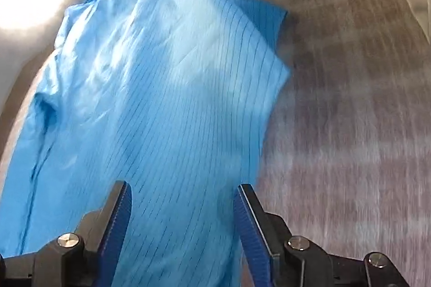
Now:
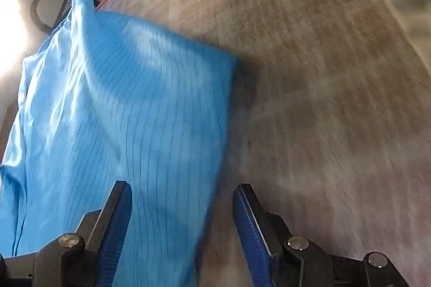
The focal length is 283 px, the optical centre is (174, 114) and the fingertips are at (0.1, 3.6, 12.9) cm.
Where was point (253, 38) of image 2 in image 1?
[302, 0]
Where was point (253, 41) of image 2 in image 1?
[302, 2]
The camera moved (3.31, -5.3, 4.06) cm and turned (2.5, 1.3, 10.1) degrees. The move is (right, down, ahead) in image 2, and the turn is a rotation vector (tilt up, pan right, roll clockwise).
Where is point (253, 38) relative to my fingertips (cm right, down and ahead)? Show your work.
Match in image 1: (302, 0)
Lens distortion: too large to triangulate
Depth by eye: about 16.4 cm
Right of the camera: about 4.8 cm
Down from the camera: about -4.7 cm
From the fingertips = (right, down, depth) - fingertips = (4.8, -4.7, 16.4) - (0.1, 3.6, 12.9) = (4.7, -8.3, 3.5) cm
Between the fingers? no
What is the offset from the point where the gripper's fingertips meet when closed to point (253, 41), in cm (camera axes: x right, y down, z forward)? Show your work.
Match in image 1: (302, 2)
Lens distortion: too large to triangulate
Depth by eye: about 16.3 cm
Right of the camera: about 4.8 cm
Down from the camera: about -4.5 cm
From the fingertips = (right, down, depth) - fingertips = (4.8, -4.5, 16.3) - (0.1, 3.6, 12.9) = (4.7, -8.1, 3.4) cm
Between the fingers? no
